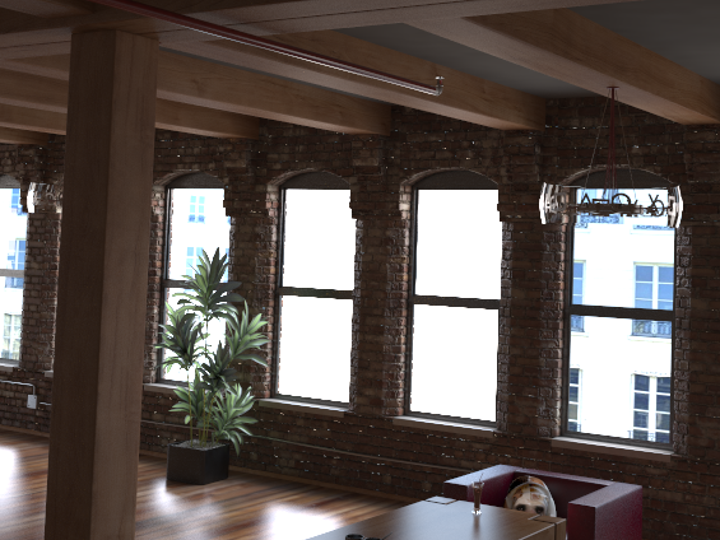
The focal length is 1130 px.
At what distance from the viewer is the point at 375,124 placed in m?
9.63

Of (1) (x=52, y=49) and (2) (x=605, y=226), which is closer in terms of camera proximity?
(1) (x=52, y=49)

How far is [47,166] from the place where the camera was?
1224 centimetres

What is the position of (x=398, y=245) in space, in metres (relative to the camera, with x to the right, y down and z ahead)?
(0.33, -0.22, 9.90)

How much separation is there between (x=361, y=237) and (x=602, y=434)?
268 cm

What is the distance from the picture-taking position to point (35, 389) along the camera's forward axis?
12314 millimetres

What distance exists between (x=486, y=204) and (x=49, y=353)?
541 centimetres

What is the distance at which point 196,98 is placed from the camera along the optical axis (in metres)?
7.77

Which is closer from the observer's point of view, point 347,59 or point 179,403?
point 347,59

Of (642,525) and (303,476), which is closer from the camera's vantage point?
(642,525)

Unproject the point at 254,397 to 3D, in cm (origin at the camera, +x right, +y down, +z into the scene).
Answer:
(-99, 119, 1073)

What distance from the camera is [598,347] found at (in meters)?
9.02

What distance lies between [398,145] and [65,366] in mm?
5109

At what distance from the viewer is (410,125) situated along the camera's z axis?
9715mm

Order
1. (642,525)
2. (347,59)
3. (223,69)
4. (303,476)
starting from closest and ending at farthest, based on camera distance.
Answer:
(347,59) → (223,69) → (642,525) → (303,476)

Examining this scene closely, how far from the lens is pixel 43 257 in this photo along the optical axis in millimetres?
12309

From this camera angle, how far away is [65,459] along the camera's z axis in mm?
5194

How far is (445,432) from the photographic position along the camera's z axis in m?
9.57

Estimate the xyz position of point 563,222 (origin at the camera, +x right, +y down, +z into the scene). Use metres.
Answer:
(1.14, -0.27, 6.34)

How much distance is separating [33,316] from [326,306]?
3.78 metres

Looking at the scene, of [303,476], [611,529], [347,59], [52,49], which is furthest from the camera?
[303,476]

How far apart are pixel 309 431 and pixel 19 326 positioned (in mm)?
4220

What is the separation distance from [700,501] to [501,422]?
168 centimetres
